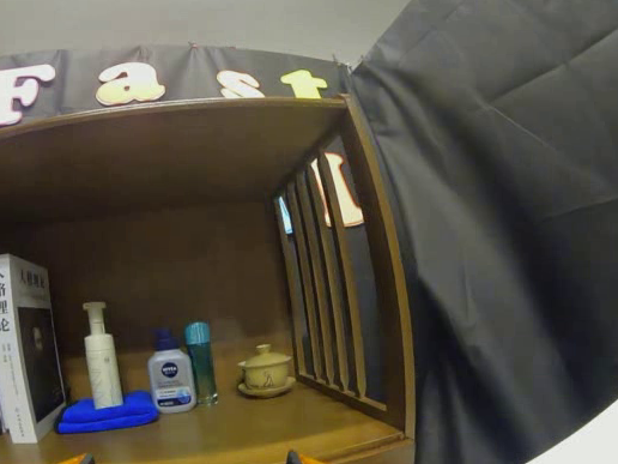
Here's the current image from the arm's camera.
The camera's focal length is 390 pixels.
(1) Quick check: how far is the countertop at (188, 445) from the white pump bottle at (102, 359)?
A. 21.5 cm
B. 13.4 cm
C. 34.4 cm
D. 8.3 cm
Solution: A
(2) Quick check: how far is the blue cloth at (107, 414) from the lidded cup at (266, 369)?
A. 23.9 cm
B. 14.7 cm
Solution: A
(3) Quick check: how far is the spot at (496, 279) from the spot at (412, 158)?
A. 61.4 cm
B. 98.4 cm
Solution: A
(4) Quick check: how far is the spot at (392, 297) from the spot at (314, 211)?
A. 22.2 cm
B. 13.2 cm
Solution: A
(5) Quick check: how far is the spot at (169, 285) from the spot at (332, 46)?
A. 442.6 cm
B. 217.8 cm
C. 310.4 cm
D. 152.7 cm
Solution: B
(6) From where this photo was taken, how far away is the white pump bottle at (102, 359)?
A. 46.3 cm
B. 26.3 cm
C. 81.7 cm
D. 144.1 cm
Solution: A
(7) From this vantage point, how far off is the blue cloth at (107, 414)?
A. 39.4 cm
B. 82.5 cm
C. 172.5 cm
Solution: A
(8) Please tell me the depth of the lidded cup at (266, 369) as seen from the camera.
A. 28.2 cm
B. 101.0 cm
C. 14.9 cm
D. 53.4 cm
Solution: D
